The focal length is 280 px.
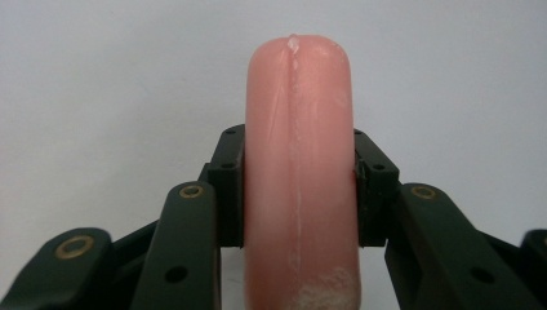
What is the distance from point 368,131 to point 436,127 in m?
0.04

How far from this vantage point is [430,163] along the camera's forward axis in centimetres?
15.4

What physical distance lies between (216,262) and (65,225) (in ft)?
0.36

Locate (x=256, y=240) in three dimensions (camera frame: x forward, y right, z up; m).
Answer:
(0.075, -0.005, -0.023)

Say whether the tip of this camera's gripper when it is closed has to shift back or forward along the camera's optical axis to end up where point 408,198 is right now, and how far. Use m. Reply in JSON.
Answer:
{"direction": "back", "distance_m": 0.035}

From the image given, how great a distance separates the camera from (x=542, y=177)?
0.523 feet

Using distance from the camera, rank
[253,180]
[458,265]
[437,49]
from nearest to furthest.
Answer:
[458,265]
[253,180]
[437,49]

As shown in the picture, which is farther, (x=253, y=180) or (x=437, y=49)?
(x=437, y=49)

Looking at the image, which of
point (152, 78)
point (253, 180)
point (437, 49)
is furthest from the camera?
point (437, 49)

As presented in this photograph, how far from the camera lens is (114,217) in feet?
0.43

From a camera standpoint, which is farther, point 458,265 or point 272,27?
point 272,27

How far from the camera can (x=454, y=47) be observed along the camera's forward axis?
17.3 cm

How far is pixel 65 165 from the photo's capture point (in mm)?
133

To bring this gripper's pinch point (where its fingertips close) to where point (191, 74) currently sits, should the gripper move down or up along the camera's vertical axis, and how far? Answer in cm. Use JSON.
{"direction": "up", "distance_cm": 3.9}

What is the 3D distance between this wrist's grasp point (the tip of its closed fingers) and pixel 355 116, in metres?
0.07

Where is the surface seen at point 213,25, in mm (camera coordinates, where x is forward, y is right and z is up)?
(159, -34, 74)

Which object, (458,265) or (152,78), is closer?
(458,265)

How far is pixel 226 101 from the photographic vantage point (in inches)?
5.87

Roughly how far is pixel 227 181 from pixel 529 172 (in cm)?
17.9

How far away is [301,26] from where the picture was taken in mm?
165

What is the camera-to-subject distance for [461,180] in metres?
0.15

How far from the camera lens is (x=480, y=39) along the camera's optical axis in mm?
177

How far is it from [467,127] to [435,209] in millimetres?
122

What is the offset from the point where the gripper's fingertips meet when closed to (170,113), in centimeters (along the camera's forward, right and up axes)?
(3.7, -5.8, 1.7)

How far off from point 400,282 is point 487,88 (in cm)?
15.5

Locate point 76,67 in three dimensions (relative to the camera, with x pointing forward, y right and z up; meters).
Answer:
(0.145, -0.103, 0.046)

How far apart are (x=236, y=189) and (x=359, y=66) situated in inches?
4.74
